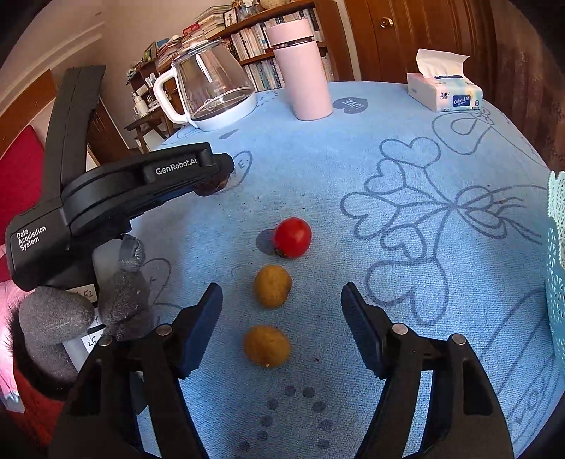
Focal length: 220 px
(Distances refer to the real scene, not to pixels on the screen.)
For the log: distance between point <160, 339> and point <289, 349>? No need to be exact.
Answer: about 71 millimeters
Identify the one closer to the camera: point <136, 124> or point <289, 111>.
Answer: point <289, 111>
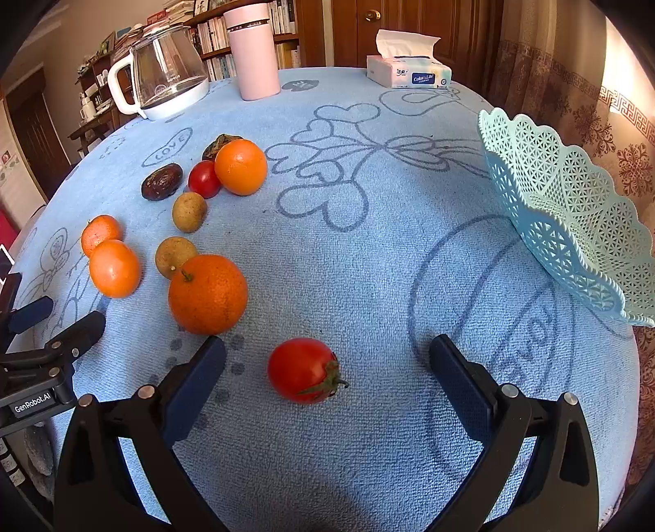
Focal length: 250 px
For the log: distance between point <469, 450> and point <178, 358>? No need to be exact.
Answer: about 140 millimeters
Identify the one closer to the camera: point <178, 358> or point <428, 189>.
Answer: point <178, 358>
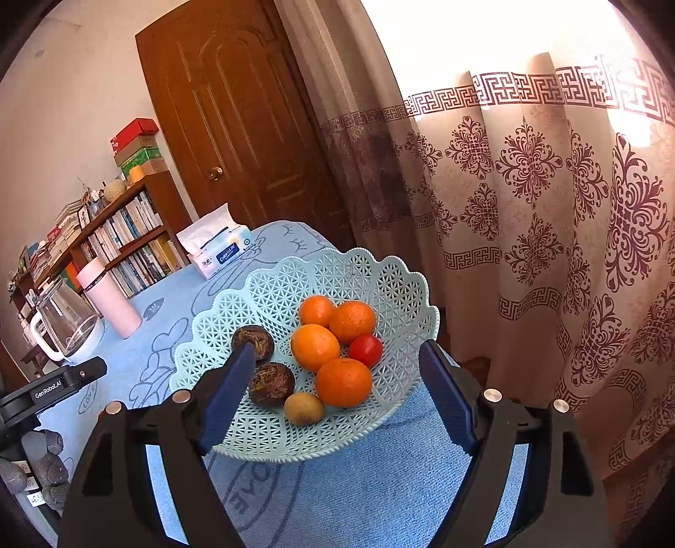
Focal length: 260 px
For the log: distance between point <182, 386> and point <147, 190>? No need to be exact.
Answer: about 1186 millimeters
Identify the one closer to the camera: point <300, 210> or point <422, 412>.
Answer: point <422, 412>
